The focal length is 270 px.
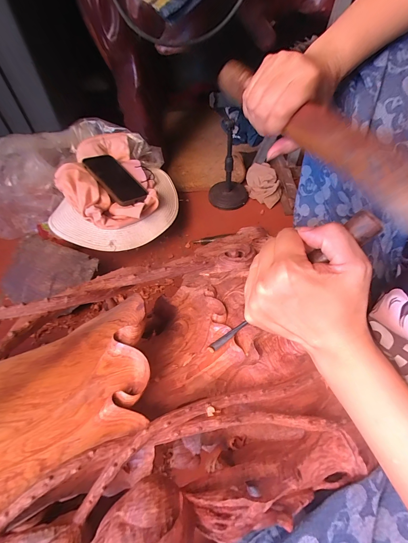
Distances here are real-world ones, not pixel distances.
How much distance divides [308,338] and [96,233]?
1.623ft

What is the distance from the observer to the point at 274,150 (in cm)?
29.2

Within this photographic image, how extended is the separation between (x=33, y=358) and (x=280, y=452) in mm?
246

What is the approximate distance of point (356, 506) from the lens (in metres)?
0.230

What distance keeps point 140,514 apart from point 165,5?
581 mm

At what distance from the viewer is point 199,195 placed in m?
0.775

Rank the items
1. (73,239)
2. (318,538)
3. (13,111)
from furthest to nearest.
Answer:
1. (13,111)
2. (73,239)
3. (318,538)

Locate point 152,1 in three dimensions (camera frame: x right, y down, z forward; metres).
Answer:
(-0.074, -0.393, 0.386)

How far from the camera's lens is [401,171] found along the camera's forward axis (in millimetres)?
318

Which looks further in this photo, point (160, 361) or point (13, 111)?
point (13, 111)

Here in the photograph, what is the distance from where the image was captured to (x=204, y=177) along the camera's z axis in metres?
0.824

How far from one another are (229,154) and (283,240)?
1.705ft

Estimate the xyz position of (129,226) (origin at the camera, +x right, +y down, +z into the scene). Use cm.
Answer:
(-16.3, -9.8, 58.4)

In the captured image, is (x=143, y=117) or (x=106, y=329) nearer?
(x=106, y=329)

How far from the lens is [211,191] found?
2.496 feet

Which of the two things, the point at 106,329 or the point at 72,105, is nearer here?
the point at 106,329

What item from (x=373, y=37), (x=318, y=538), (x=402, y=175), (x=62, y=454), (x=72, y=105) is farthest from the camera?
(x=72, y=105)

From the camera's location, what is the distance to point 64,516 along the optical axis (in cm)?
18.7

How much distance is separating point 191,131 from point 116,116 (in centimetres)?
37.0

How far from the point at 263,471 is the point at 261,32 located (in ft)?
2.438

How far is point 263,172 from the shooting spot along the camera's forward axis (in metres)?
0.769

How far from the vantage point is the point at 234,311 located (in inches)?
11.31

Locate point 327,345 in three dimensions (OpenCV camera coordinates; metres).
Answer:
(0.094, 0.056, 0.202)
